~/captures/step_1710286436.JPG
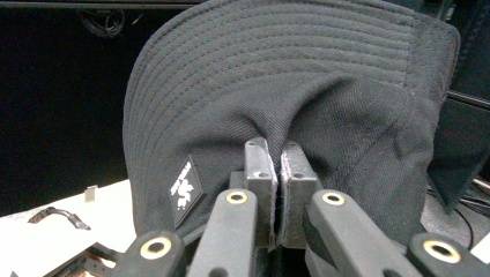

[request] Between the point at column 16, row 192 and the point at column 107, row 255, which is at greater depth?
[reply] point at column 16, row 192
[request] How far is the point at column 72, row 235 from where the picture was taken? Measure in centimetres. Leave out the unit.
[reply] 26.3
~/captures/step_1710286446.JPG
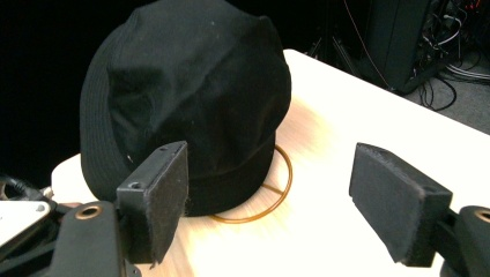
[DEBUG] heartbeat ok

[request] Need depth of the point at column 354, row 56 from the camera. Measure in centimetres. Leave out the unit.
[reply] 145.6
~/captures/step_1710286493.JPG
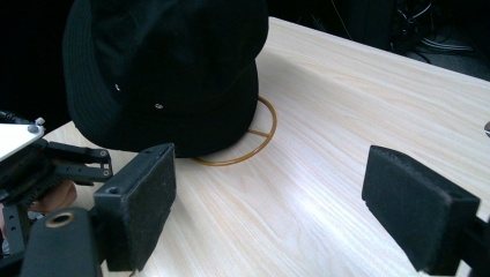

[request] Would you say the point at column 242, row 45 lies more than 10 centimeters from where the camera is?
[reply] Yes.
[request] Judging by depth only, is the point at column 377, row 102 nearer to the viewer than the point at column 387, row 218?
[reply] No.
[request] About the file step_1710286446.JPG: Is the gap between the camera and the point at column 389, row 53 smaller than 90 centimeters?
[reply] No.
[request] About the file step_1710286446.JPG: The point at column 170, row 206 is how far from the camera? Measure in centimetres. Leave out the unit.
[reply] 8.1
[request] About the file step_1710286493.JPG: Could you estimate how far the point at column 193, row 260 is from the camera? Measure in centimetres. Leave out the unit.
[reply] 27.6
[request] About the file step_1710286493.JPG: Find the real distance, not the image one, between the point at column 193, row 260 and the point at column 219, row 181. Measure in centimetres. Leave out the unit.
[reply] 10.1
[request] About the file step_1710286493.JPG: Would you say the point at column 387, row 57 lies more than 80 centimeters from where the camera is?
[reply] No.
